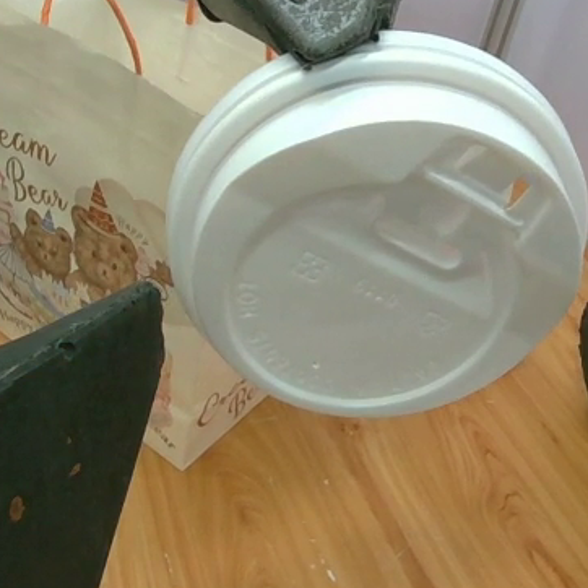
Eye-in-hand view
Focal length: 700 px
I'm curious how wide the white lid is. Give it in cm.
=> approx. 7.9 centimeters
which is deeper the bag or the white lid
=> the bag
